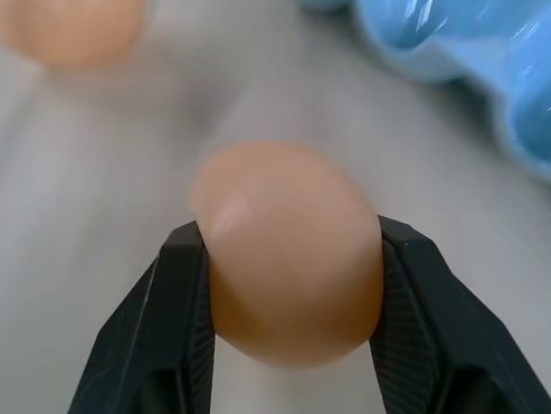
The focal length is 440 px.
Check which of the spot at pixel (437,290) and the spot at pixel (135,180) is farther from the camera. spot at pixel (135,180)
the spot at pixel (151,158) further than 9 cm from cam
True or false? true
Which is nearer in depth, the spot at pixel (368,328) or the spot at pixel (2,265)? spot at pixel (368,328)
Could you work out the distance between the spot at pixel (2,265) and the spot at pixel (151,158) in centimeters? 4.9
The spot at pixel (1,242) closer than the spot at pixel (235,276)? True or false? false
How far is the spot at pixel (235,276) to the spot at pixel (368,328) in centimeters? 2.5
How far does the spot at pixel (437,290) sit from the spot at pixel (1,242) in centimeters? 11.2
